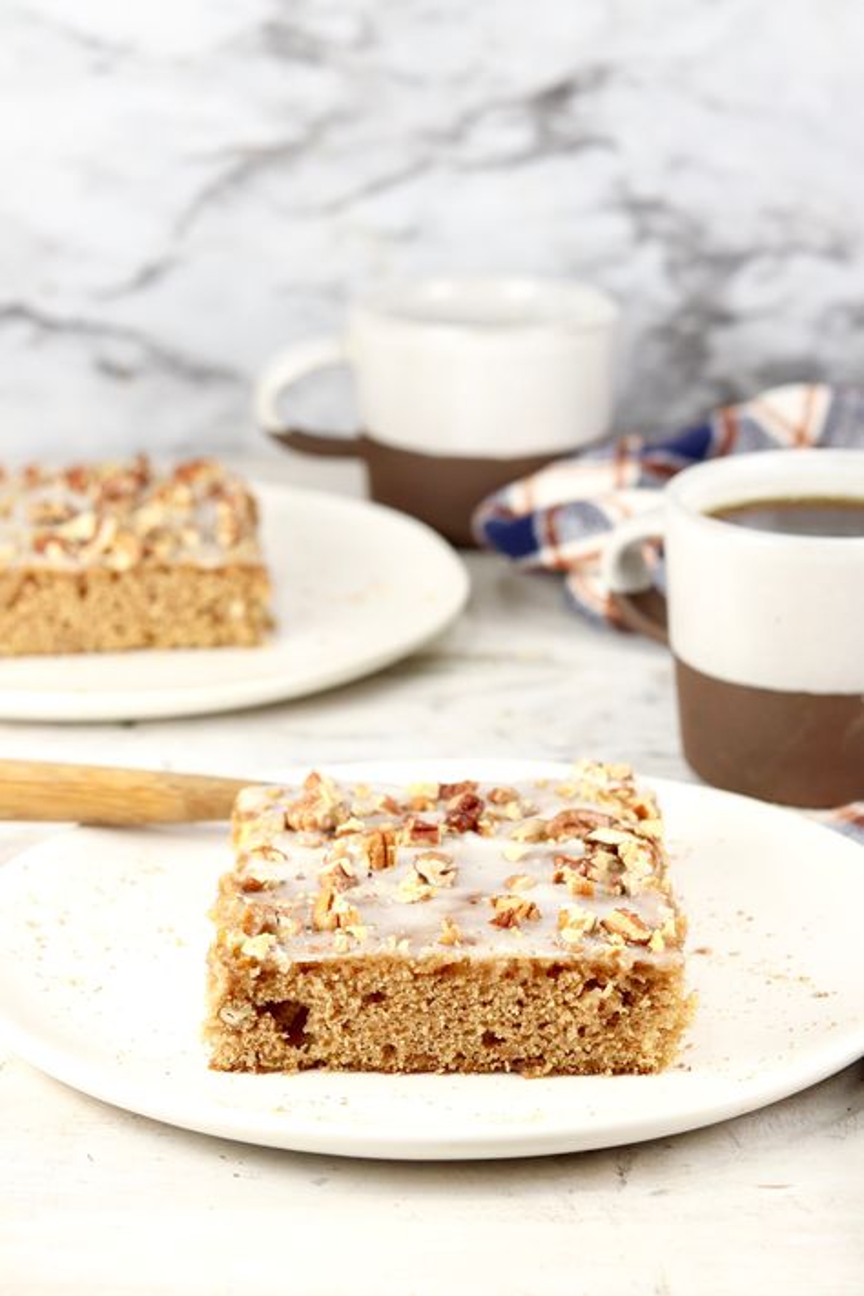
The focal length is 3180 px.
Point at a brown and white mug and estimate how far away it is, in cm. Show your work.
Pixel: (460, 387)
Edges: (267, 431), (609, 354)
Size in the image = √((609 − 267)² + (431 − 354)²) = 351 px
Physical size ≈ 11.0 cm
Depth = focal length × physical size / size in the image = 3180 × 11.0 / 351 = 99.7 cm
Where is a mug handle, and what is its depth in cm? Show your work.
Pixel: (637, 575)
Edges: (629, 518), (648, 637)
Size in the image = √((648 − 629)² + (637 − 518)²) = 121 px
Physical size ≈ 3.3 cm
Depth = focal length × physical size / size in the image = 3180 × 3.3 / 121 = 86.7 cm
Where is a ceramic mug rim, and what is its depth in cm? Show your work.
Pixel: (505, 288)
Edges: (352, 305), (618, 308)
Size in the image = √((618 − 352)² + (308 − 305)²) = 266 px
Physical size ≈ 8.6 cm
Depth = focal length × physical size / size in the image = 3180 × 8.6 / 266 = 102.8 cm
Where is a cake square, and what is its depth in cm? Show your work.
Pixel: (447, 930)
Edges: (217, 934), (684, 923)
Size in the image = √((684 − 217)² + (934 − 923)²) = 467 px
Physical size ≈ 10.0 cm
Depth = focal length × physical size / size in the image = 3180 × 10.0 / 467 = 68.1 cm
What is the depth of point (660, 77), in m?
1.07
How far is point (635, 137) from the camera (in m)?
1.08
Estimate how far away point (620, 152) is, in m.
1.08
